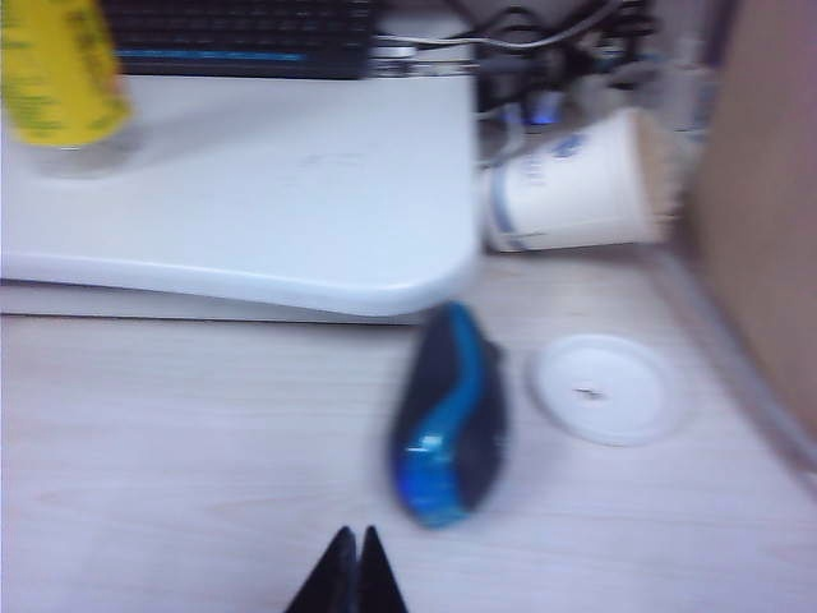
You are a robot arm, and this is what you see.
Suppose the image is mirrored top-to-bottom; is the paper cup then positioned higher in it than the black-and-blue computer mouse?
No

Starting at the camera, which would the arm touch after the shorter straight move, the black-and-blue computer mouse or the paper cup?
The black-and-blue computer mouse

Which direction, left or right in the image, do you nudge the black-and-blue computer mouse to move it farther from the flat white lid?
Left

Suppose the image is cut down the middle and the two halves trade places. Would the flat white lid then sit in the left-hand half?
Yes

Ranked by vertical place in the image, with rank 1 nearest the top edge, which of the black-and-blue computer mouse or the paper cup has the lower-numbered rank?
The paper cup

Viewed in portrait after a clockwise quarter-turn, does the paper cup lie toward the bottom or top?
Bottom

